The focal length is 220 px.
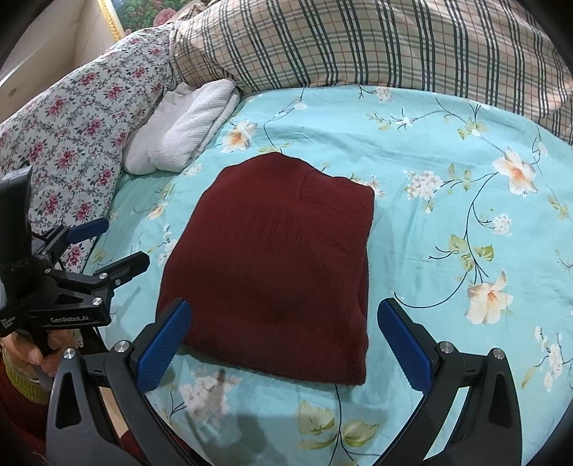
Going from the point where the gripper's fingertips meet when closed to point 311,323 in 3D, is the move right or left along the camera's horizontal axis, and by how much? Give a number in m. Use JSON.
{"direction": "right", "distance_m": 0.022}

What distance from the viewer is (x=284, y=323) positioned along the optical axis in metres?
0.178

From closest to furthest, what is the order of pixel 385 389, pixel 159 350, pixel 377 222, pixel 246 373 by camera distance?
pixel 159 350
pixel 385 389
pixel 246 373
pixel 377 222

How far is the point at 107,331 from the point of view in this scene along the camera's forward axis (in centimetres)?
27.1

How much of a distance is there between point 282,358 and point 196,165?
43.3 cm

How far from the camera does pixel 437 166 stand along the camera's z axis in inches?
10.92

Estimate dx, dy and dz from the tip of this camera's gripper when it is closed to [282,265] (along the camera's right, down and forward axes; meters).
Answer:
(-0.002, -0.011, 0.065)

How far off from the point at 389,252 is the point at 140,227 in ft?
1.494

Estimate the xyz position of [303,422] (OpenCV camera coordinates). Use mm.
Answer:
(19, 175, 152)

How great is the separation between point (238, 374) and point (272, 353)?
65 millimetres

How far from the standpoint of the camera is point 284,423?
15.4 centimetres

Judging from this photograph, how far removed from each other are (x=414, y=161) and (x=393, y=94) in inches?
7.11

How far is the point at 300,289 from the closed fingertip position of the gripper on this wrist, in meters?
0.057

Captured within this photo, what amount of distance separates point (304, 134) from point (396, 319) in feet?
1.231

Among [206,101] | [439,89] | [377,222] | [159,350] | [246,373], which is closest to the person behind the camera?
[159,350]

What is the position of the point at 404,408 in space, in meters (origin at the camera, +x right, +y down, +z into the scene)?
(0.108, 0.152, 0.129)

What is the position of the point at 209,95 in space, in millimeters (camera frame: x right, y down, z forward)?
(-206, -392, 497)

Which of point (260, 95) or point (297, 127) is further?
point (260, 95)

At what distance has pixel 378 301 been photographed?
0.210 meters

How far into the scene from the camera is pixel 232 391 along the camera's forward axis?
18.4cm

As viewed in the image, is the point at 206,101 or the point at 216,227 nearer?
the point at 216,227

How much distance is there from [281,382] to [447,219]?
0.279 meters

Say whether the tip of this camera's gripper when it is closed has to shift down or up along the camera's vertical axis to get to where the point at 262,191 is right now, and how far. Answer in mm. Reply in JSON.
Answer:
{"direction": "up", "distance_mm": 88}

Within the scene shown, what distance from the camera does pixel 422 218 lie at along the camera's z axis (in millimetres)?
251

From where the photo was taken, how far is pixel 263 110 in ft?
1.572

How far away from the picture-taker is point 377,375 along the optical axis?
0.163 metres
